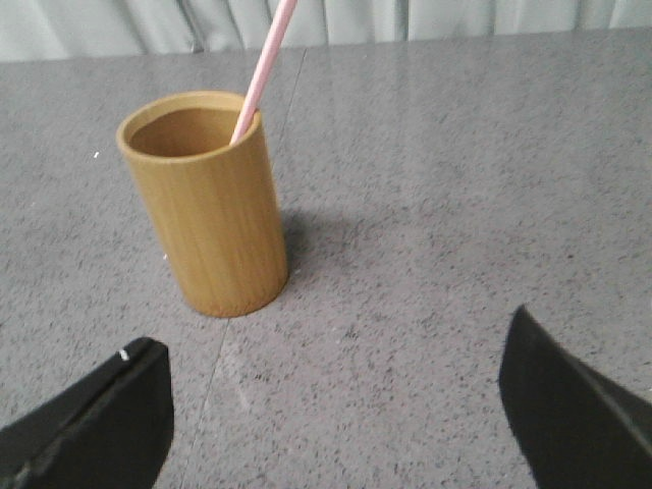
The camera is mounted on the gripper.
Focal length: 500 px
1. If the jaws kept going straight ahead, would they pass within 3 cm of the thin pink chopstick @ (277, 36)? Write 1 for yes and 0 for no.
0
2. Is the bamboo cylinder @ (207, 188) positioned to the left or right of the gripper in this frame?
left
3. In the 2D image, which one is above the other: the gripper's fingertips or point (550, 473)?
the gripper's fingertips
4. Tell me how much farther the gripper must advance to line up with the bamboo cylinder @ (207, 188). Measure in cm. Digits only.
16.7
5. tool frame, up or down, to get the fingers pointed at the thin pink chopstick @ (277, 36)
up
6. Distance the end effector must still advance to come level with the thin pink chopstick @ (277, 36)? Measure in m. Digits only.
0.195
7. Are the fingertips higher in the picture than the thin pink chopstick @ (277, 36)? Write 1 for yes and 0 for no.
0
